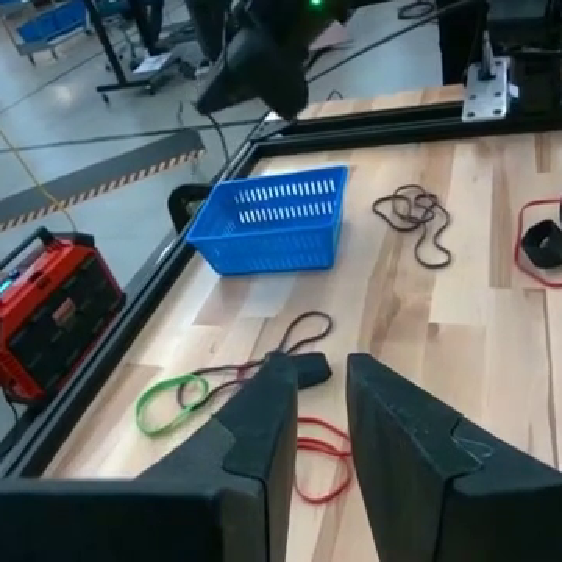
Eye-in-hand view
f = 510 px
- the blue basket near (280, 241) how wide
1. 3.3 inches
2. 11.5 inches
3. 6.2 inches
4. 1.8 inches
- 3
